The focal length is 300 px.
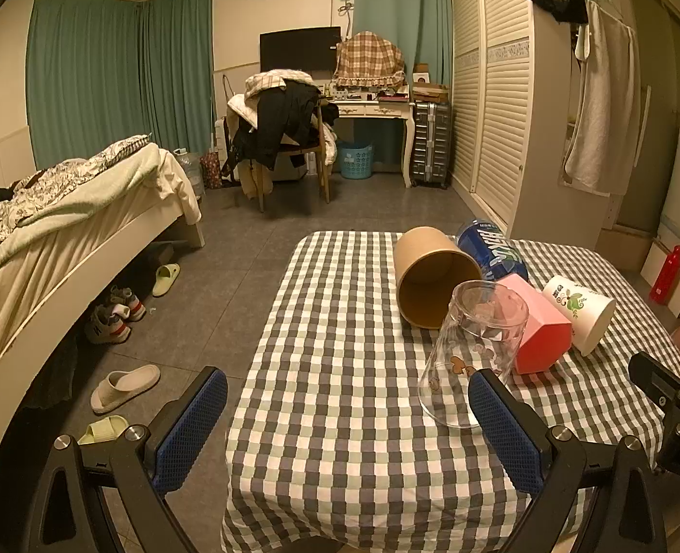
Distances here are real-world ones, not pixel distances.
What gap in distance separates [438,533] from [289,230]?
167.0 cm

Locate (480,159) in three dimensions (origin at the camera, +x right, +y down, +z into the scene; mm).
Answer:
(931, -786, 1717)

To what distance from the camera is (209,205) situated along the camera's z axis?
2152mm

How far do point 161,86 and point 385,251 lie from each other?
11.680ft

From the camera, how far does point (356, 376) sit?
0.247 meters

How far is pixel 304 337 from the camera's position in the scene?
28.5cm

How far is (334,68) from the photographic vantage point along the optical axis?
7.070 ft

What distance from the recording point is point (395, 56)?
199.0 centimetres

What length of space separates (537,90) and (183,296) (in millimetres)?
1799

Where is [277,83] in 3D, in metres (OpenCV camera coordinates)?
(-0.335, -1.020, 1.314)

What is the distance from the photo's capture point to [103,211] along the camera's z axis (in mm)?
818

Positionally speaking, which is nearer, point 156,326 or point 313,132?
point 156,326

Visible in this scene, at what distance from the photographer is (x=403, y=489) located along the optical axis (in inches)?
6.24

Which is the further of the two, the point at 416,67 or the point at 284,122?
the point at 416,67

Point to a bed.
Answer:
(44,225)

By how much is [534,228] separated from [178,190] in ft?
5.738

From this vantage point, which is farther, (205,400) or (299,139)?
(299,139)

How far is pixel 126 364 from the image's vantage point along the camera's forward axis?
0.862 metres
